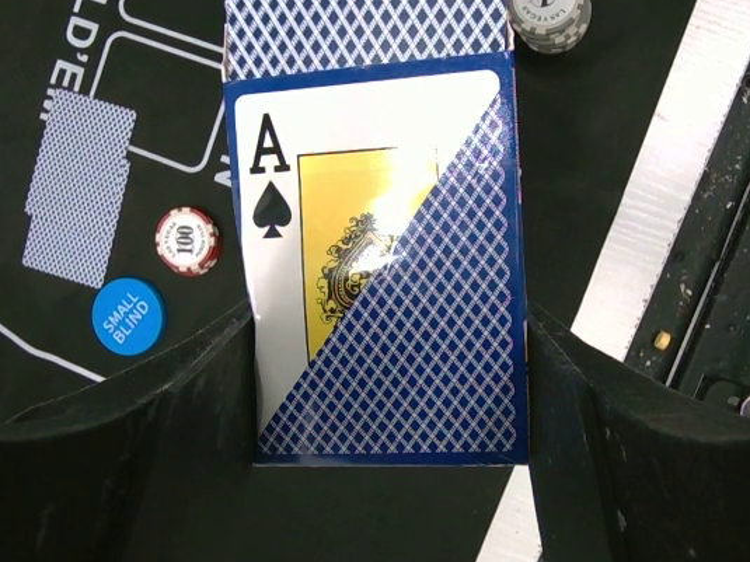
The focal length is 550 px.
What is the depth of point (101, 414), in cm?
7.0
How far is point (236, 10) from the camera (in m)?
0.12
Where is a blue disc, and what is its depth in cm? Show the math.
Position in the image: (126, 314)
Endpoints: (127, 278), (127, 355)
Size in the image = 355 - 278 = 77 px
Physical size ≈ 5.0 cm
Distance = focal length · physical size / size in the image = 550 · 5.0 / 77 = 35.7 cm
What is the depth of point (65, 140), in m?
0.36
